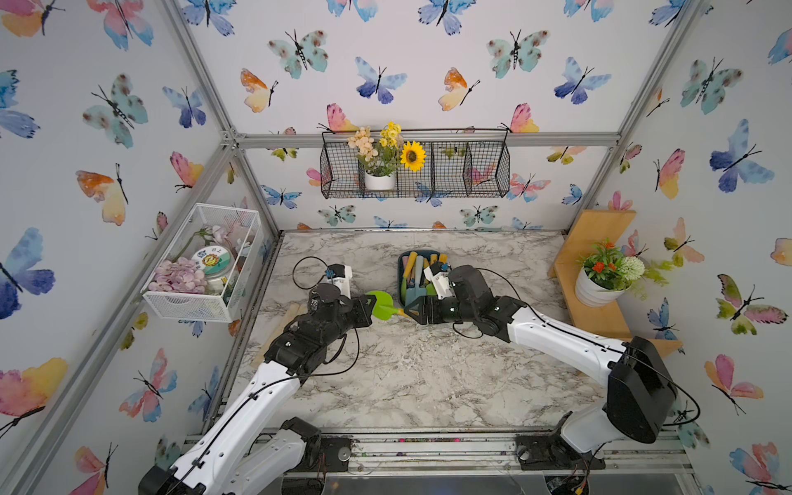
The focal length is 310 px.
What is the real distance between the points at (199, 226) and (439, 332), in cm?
71.4
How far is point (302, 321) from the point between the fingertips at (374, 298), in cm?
22.8
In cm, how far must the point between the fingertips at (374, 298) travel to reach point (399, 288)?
23.7
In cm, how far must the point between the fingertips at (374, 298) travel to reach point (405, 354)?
25.1
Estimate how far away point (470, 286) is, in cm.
62.3
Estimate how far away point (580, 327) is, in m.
0.901
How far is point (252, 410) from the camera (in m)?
0.455
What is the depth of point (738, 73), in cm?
62.4
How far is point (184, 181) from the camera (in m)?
0.795
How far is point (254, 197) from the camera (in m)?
1.089
